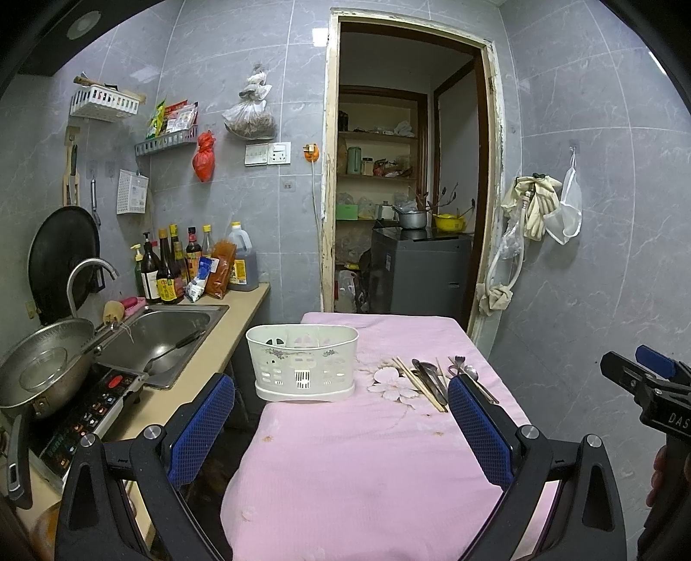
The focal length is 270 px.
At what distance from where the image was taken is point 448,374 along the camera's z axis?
53.4 cm

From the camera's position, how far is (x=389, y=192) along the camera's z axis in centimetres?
217.8

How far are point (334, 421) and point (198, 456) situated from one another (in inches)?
14.74

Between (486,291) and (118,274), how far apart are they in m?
1.43

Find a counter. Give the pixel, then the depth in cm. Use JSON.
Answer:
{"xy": [182, 389], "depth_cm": 43.7}

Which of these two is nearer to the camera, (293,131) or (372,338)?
(372,338)

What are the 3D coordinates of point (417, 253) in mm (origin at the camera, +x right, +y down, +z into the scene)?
(409, -258, 1380)

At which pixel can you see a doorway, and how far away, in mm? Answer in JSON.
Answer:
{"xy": [410, 194], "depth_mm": 2153}

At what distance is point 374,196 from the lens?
7.168ft

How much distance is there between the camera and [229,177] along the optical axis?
859mm

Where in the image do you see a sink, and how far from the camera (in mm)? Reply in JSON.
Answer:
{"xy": [160, 337], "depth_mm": 758}

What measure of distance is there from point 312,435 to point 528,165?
48.28 inches

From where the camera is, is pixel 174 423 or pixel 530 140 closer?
pixel 174 423

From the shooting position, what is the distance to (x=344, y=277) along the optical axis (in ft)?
6.58

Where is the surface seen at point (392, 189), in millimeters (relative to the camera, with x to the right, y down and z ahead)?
(451, -978, 2167)

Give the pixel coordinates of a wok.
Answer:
(43, 371)

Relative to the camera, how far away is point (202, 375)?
48.7 centimetres

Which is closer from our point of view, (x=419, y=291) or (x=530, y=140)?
(x=530, y=140)

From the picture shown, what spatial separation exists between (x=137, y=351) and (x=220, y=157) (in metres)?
0.76

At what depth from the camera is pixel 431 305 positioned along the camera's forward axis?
4.983 ft

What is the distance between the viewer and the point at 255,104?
2.298 ft

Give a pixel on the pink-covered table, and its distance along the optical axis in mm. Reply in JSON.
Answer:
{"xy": [367, 453], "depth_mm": 347}

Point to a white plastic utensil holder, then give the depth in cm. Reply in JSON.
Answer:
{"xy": [302, 363], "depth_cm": 41.6}
